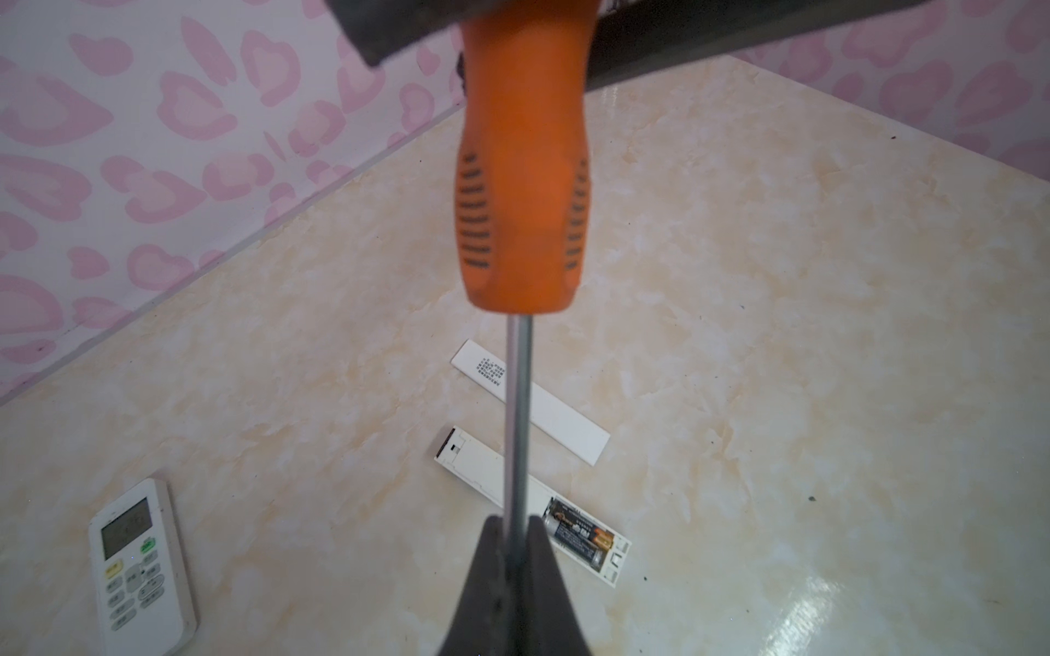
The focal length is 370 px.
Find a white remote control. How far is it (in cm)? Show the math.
Pixel: (147, 620)
Edges: (95, 579), (182, 561)
Size in the image = sqrt((182 - 95)^2 + (579 - 561)^2) = 89 px
Physical size: about 6.5 cm
Depth = focal length * physical size / size in the image = 370 * 6.5 / 89 = 27.0 cm
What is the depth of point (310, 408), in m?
0.344
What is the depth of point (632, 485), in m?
0.281
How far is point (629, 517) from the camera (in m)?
0.272
